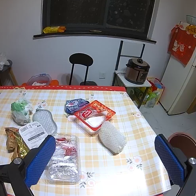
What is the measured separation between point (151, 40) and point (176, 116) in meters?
1.241

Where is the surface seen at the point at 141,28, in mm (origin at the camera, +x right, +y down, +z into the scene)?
(615, -1011, 1480)

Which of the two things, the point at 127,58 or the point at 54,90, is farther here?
the point at 127,58

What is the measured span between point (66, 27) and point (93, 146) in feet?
4.463

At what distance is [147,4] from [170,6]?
337 mm

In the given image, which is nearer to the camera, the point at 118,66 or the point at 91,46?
the point at 91,46

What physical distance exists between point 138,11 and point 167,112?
62.05 inches

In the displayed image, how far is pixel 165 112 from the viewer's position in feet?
5.636

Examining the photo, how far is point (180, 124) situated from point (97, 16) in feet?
6.326

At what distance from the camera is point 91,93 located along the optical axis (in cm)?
71.2

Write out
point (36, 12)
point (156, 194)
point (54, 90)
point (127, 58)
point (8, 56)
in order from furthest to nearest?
1. point (127, 58)
2. point (8, 56)
3. point (36, 12)
4. point (54, 90)
5. point (156, 194)

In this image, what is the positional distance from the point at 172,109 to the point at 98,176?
1.659 meters

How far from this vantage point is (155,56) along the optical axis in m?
1.650

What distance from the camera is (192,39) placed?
3.435 ft

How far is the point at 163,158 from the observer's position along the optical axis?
0.271 ft

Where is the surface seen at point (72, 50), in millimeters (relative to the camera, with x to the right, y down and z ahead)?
(-306, -563, 1367)

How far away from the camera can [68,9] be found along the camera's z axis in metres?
1.115

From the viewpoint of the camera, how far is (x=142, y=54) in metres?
1.586

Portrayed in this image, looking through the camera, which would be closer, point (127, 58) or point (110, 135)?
point (110, 135)

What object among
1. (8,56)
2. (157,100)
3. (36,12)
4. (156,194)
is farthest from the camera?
(157,100)

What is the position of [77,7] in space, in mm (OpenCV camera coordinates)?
(-255, -1064, 1130)

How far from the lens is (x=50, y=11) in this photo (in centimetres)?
107.4

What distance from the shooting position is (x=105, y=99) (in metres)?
0.679
